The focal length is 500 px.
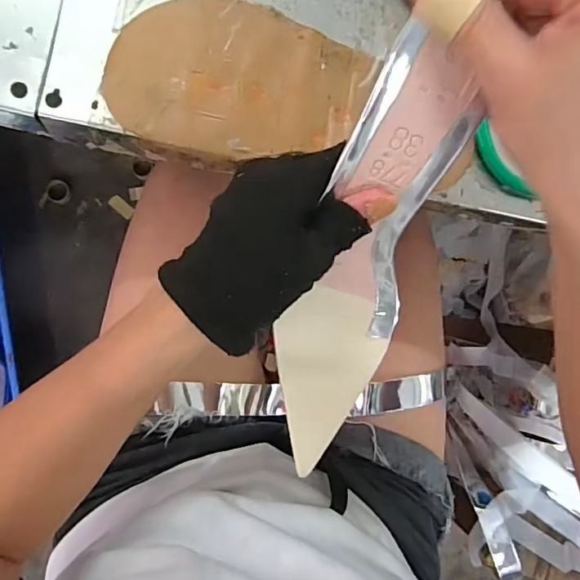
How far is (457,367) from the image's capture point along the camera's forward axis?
0.768 m

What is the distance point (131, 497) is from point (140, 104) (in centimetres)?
28.8

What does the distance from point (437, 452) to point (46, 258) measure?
0.854 m

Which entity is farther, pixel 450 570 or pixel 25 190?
pixel 450 570

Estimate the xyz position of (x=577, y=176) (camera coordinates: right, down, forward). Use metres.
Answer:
(0.111, -0.044, 0.190)

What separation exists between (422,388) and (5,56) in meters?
0.445

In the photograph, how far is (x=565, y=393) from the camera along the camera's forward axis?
0.273 meters

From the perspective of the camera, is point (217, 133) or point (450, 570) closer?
point (217, 133)

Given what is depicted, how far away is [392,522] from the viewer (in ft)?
1.400

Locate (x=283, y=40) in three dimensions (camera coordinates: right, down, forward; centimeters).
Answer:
(-0.4, -17.0, 33.8)

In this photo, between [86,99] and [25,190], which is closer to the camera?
[86,99]

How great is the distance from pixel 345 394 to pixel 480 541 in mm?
457

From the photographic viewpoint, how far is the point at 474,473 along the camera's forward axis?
64.7 cm

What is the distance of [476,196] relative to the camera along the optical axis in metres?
0.351

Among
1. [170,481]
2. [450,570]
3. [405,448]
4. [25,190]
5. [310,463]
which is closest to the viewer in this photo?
[310,463]

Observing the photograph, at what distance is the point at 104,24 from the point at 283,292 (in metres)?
0.228

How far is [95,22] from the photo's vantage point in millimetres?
330

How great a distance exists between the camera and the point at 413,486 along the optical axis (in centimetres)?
44.4

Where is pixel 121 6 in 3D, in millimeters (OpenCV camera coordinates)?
(-113, -189, 332)

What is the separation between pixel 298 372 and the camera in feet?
0.946

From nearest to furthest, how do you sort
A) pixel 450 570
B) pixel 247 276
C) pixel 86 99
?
pixel 247 276 → pixel 86 99 → pixel 450 570

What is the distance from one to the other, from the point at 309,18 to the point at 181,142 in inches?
4.85

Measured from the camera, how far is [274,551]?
0.281m
